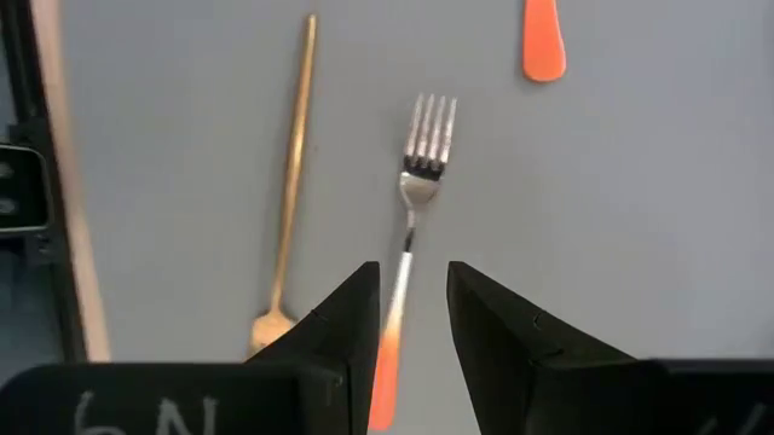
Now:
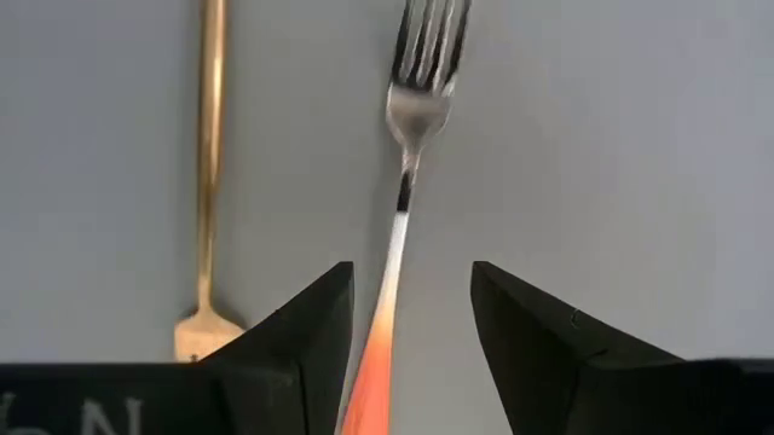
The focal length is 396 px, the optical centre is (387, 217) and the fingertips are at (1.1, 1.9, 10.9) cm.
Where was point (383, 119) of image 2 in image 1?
[398, 191]
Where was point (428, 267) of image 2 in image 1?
[425, 291]
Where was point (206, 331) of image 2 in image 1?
[274, 328]
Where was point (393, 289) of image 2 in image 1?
[401, 304]
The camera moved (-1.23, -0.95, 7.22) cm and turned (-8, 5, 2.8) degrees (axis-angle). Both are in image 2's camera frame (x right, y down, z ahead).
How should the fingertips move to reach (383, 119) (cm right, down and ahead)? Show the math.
Match in image 1: (398, 191)
Lens distortion: small
With the camera's turn undone = (398, 191) rotated by (8, -5, -2.8) degrees = (361, 135)
Shift in x = 361 - 383 = -22 px
Pixels from centre = 361 - 387 = -26 px
Depth = (focal length * move right - pixels from centre * move ahead) / shift = (396 * (-1.23) - (-26) * 7.22) / (-22) = (-487.08 - (-187.72)) / (-22) = -299.36 / (-22) = 13.6 cm
Right of the camera = (x - centre x) * depth / focal length = (383 - 387) * 13.6 / 396 = -0.1 cm
Down from the camera = (y - centre y) * depth / focal length = (119 - 217) * 13.6 / 396 = -3.4 cm
Offset = (right, down, depth) - fingertips = (-0.1, -3.4, 13.6) - (1.1, 1.9, 10.9) = (-1.2, -5.3, 2.7) cm
Between the fingers? no
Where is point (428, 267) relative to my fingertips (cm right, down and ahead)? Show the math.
Match in image 1: (425, 291)
Lens distortion: small
With the camera's turn undone = (425, 291) rotated by (8, -5, -2.8) degrees = (392, 234)
Shift in x = 392 - 428 = -36 px
Pixels from centre = 392 - 387 = 5 px
Depth = (focal length * move right - pixels from centre * move ahead) / shift = (396 * (-1.23) - 5 * 7.22) / (-36) = (-487.08 - 36.1) / (-36) = -523.18 / (-36) = 14.5 cm
Right of the camera = (x - centre x) * depth / focal length = (428 - 387) * 14.5 / 396 = 1.5 cm
Down from the camera = (y - centre y) * depth / focal length = (267 - 217) * 14.5 / 396 = 1.8 cm
Offset = (right, down, depth) - fingertips = (1.5, 1.8, 14.5) - (1.1, 1.9, 10.9) = (0.4, -0.1, 3.6) cm
Between the fingers? no
